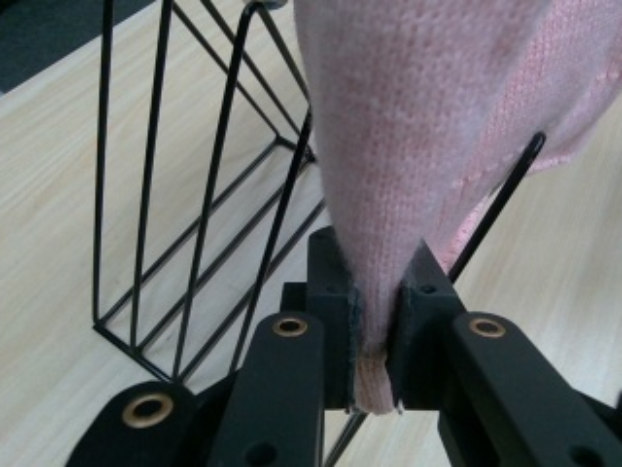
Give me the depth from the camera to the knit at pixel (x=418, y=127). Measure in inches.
Somewhere near 2.5 in.
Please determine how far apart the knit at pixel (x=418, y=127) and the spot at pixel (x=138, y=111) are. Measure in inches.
13.8 in or so.
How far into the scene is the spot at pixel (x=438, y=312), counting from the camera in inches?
3.1 in from the camera.
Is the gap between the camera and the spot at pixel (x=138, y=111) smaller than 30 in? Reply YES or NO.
YES
